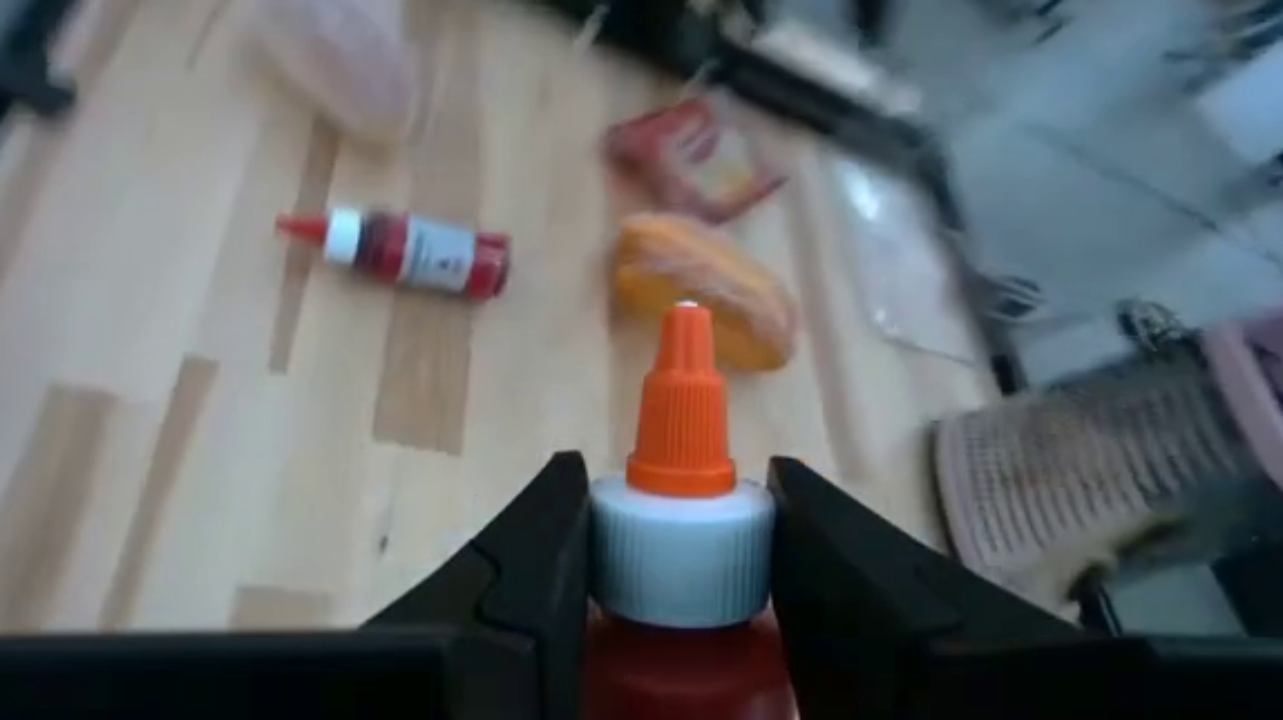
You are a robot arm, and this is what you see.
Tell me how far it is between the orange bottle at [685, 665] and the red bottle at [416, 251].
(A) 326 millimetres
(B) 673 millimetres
(A) 326 millimetres
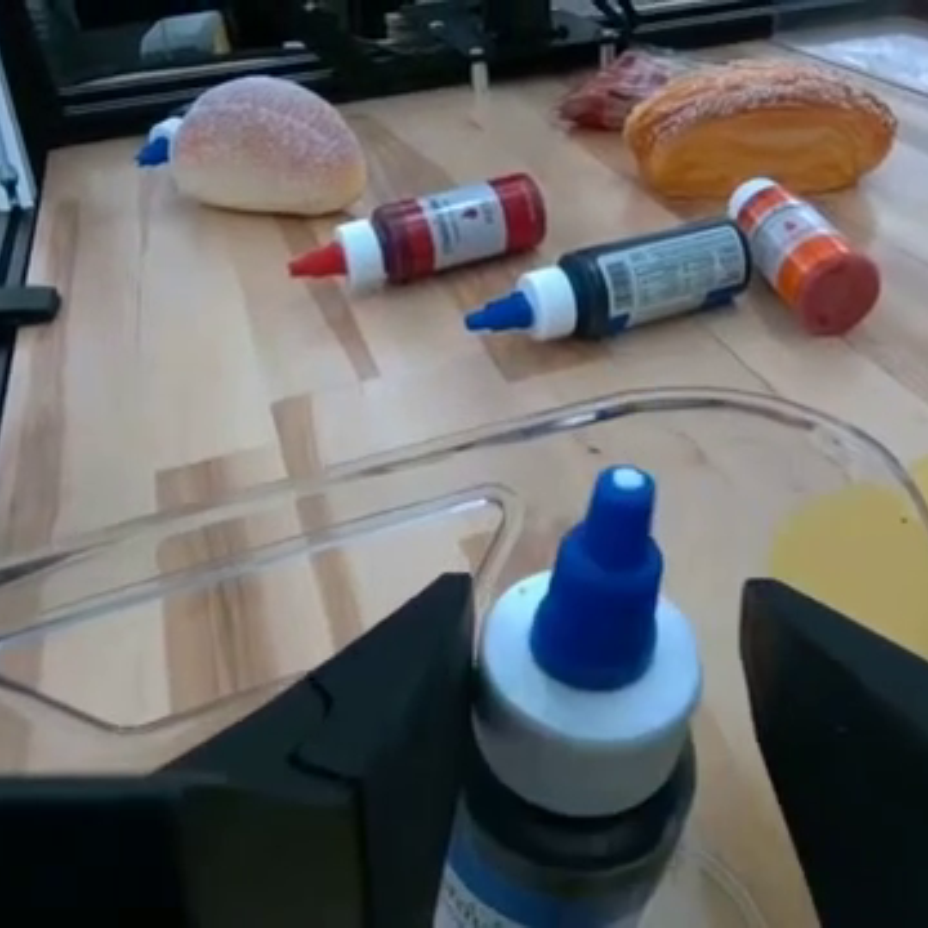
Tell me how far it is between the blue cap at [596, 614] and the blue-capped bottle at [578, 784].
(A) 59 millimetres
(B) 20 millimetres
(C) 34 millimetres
(B) 20 millimetres
